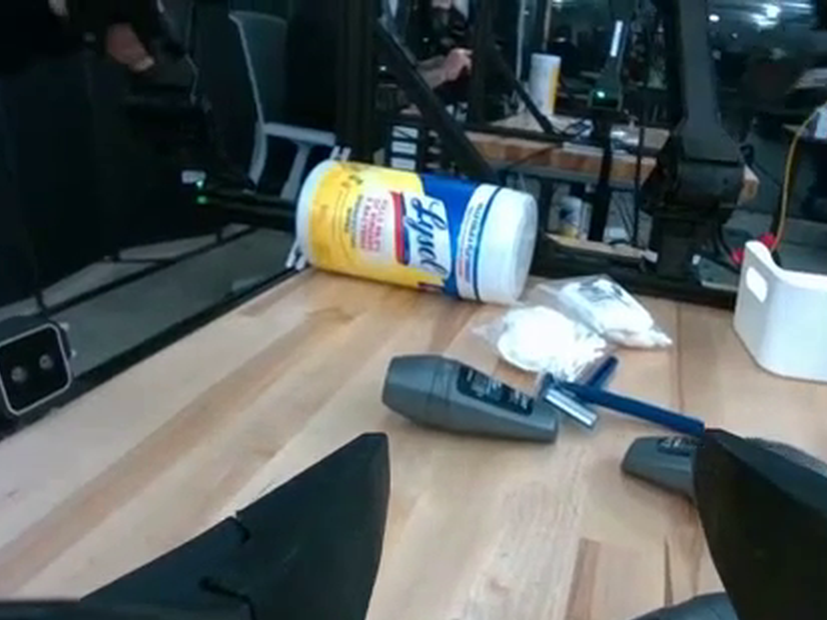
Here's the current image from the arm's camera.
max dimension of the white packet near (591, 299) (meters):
0.109
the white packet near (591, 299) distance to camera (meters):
0.552
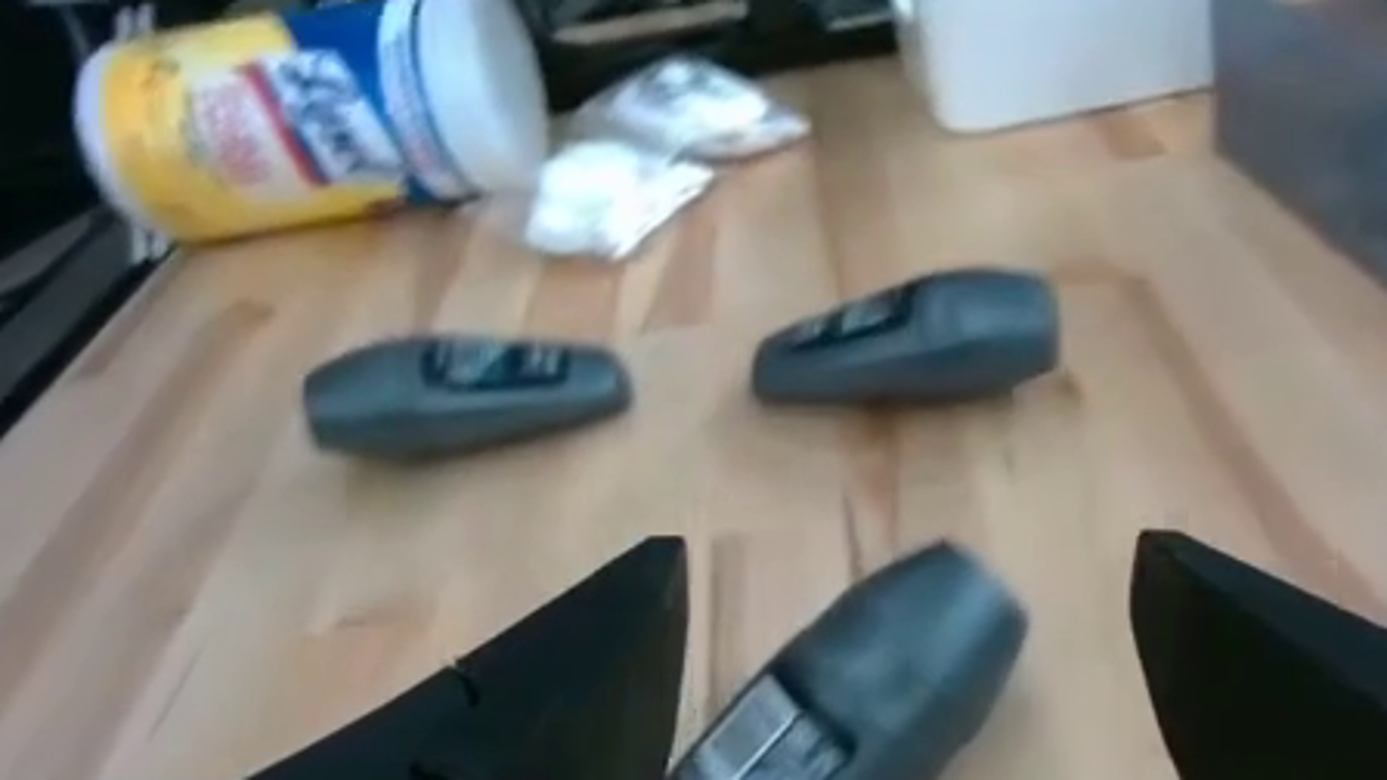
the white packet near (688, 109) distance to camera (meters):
0.521
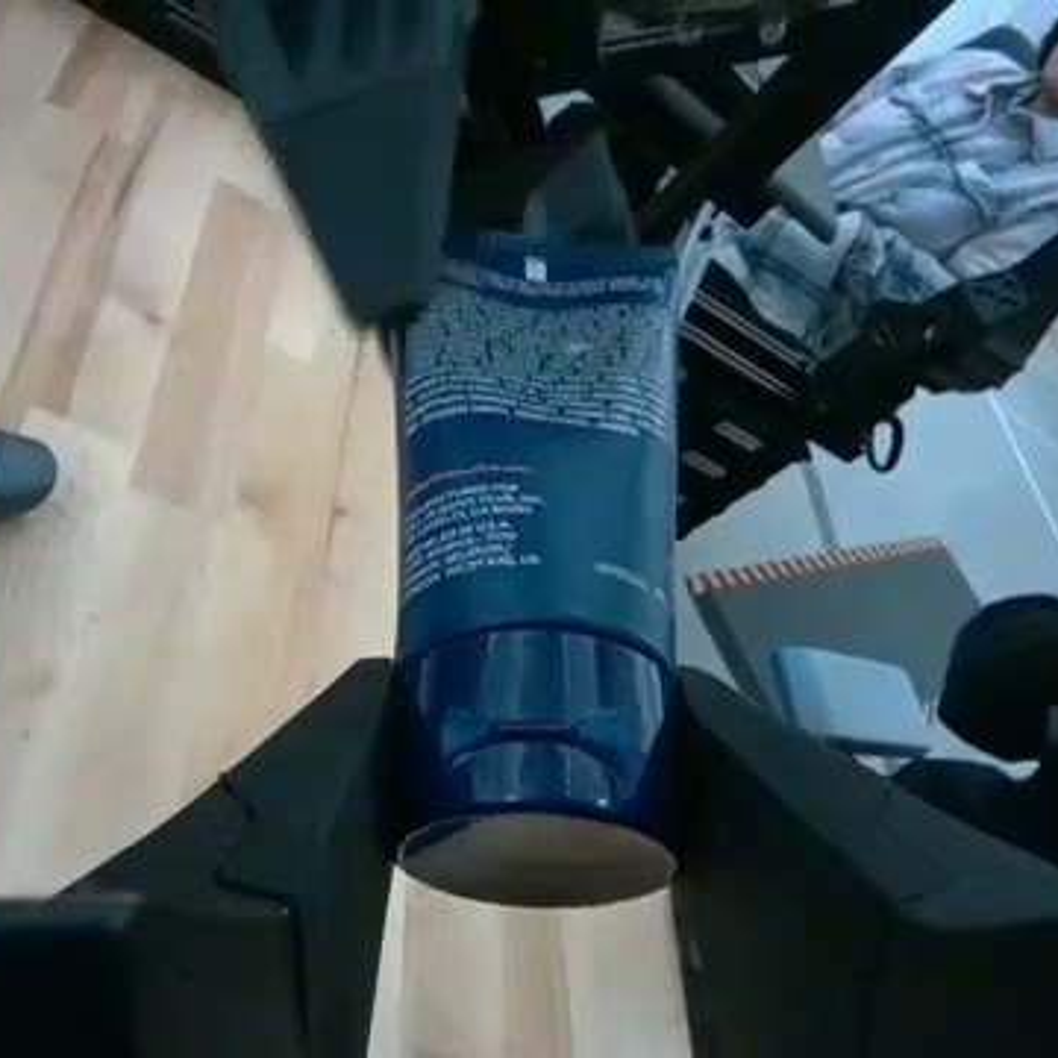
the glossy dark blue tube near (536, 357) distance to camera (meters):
0.109
